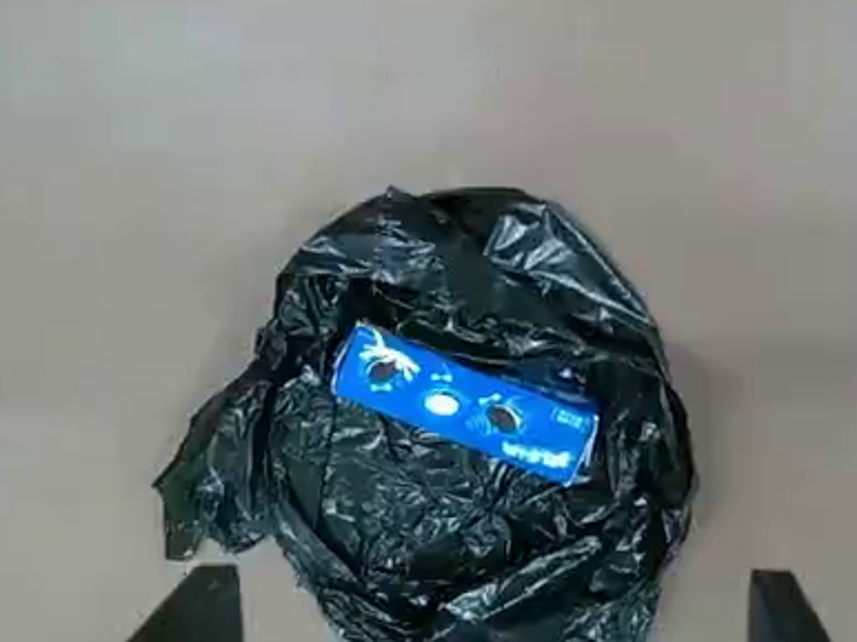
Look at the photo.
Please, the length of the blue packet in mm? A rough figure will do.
179 mm
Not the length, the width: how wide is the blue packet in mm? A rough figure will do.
50 mm
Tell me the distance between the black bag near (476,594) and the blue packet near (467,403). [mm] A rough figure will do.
170 mm
